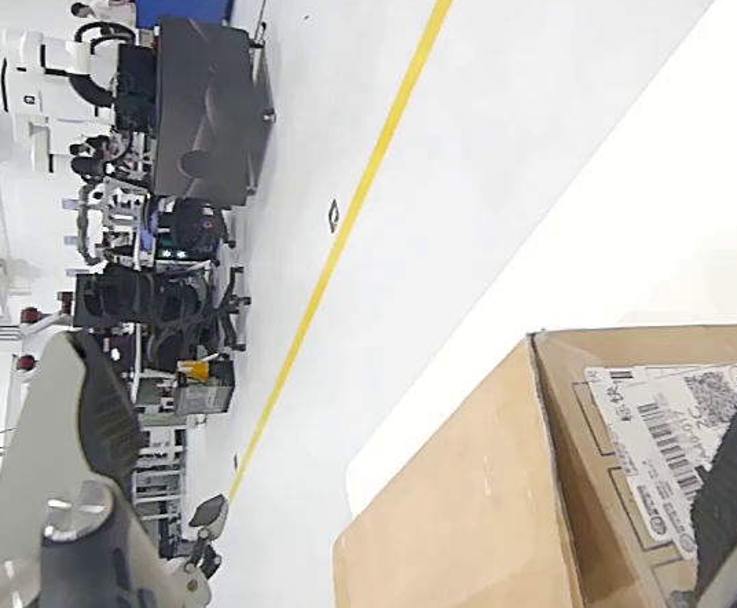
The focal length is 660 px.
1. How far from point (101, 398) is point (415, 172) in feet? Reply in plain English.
Roughly 7.2 ft in a straight line.
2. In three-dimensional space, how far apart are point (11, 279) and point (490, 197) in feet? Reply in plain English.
About 20.0 ft.
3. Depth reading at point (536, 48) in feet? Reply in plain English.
Roughly 5.2 ft.
